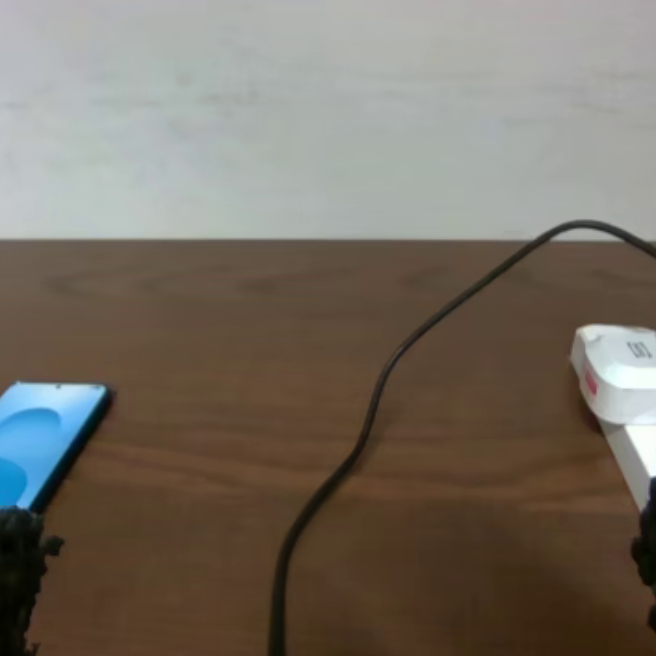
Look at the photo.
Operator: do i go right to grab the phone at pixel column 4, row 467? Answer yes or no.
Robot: No.
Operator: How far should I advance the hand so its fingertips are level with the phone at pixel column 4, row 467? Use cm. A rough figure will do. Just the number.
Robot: 20
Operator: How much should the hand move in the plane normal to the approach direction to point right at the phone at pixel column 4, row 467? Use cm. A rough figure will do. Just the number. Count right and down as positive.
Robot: [-18, 14]
